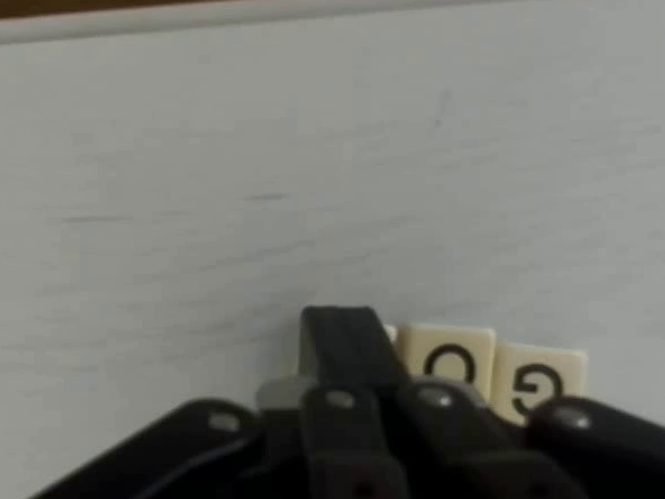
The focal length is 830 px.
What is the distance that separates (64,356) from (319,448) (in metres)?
0.082

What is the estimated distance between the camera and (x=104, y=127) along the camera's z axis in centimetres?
17.2

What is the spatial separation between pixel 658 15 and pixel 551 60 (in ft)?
0.078

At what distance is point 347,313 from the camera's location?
0.168 metres

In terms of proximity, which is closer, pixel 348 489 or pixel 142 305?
pixel 348 489

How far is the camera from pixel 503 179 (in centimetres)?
18.5

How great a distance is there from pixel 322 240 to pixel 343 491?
8.7cm

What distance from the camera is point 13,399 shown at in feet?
0.563

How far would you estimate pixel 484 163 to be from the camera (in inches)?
7.25

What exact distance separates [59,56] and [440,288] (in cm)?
9.5

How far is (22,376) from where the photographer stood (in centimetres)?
17.2

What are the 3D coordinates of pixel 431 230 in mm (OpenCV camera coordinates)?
(20, -4, 183)

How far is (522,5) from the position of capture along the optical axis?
184 millimetres

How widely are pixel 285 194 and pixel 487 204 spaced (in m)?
0.043

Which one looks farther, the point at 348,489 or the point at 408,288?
the point at 408,288

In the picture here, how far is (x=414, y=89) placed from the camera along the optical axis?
0.595 ft

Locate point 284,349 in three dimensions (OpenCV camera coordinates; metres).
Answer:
(-0.011, 0.022, 0.180)

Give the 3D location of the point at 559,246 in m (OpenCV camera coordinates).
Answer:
(0.047, -0.001, 0.188)

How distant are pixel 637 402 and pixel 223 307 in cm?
9.1

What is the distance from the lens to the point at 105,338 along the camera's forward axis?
0.174 metres
